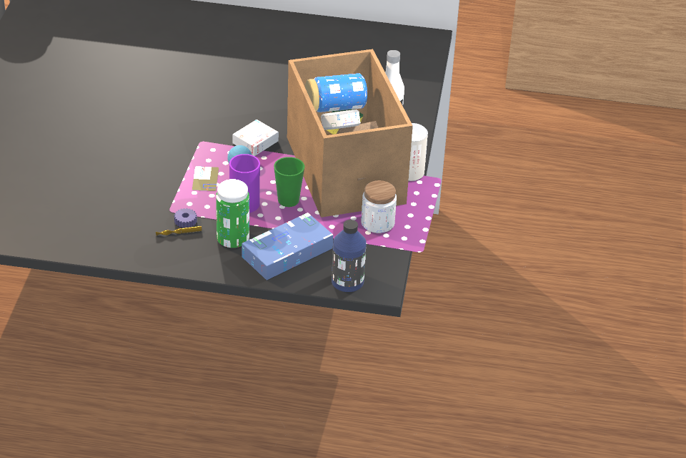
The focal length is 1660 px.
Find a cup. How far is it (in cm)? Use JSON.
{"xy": [289, 180], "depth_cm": 365.5}
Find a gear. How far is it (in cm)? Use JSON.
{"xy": [185, 217], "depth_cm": 364.8}
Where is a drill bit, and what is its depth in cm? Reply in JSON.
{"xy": [180, 230], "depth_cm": 362.9}
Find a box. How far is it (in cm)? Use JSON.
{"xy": [256, 137], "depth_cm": 386.1}
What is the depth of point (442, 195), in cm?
474.6
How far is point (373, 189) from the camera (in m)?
3.619
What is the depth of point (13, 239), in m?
3.599
